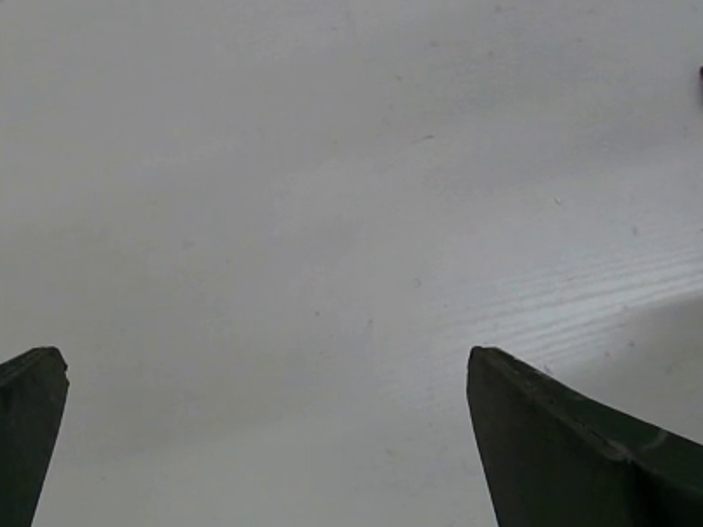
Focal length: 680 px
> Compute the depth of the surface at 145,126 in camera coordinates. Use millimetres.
422 mm
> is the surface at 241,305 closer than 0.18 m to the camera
No
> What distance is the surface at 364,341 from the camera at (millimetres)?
363 mm
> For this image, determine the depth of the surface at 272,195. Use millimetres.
398 mm
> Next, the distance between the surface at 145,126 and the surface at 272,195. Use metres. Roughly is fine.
0.10 m
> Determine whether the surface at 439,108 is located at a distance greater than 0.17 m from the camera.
Yes
